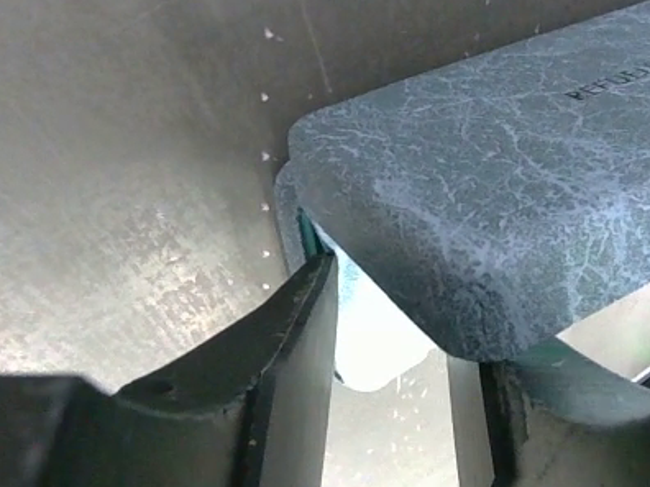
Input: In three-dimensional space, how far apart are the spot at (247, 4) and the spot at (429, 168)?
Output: About 5.0 cm.
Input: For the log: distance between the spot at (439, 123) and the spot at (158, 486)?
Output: About 9.0 cm.
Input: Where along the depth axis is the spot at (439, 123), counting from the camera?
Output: About 11.9 cm.
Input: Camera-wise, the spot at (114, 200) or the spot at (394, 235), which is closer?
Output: The spot at (394, 235).
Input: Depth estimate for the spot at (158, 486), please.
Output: About 4.5 cm.
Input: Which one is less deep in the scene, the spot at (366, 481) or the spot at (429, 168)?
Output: The spot at (429, 168).
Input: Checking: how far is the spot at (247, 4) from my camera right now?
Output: About 12.3 cm.
